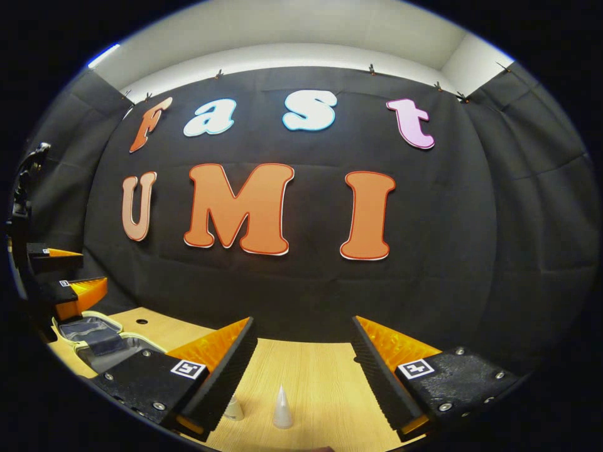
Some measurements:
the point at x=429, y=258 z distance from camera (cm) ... 54.0
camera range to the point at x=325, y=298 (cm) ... 56.3
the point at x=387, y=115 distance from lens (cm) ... 53.8
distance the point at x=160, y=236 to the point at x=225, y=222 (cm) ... 27.3
